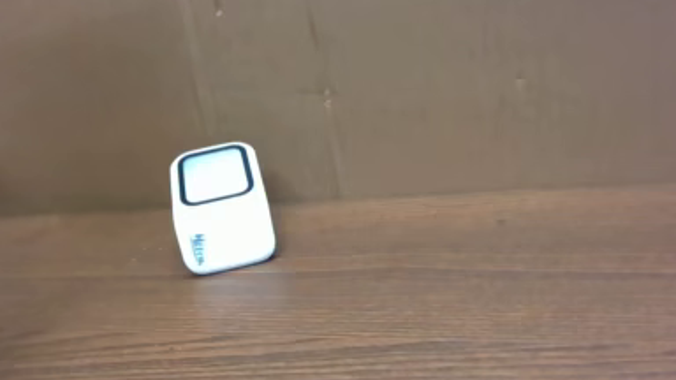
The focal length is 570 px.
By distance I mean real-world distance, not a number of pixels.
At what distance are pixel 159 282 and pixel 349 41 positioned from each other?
30.5 cm

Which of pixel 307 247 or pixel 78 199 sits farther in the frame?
pixel 78 199

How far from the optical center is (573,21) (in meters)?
0.54

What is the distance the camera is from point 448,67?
576 millimetres

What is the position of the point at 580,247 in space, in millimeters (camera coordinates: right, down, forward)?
(201, 48, 490)

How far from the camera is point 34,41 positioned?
2.191 ft

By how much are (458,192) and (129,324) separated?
1.184 feet

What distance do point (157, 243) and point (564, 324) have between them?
0.42 meters

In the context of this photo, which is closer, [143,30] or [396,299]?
[396,299]

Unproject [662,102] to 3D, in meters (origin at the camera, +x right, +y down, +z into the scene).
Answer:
(0.294, -0.078, 0.548)

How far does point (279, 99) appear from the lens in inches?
24.70

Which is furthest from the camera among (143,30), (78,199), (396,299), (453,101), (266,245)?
(78,199)

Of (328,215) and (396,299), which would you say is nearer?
(396,299)

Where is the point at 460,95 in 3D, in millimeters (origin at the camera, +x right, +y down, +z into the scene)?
(120, -93, 584)

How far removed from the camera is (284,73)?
2.016 feet

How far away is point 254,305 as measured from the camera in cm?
47.5

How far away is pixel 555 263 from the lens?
0.47 meters

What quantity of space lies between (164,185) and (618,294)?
0.52 meters

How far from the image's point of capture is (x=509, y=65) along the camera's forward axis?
1.848 ft

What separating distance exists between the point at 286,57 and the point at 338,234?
19.6cm

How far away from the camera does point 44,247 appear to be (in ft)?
2.15

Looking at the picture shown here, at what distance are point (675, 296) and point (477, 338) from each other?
143 mm

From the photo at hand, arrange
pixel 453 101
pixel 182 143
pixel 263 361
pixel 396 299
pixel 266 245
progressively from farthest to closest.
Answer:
pixel 182 143 > pixel 453 101 > pixel 266 245 > pixel 396 299 > pixel 263 361
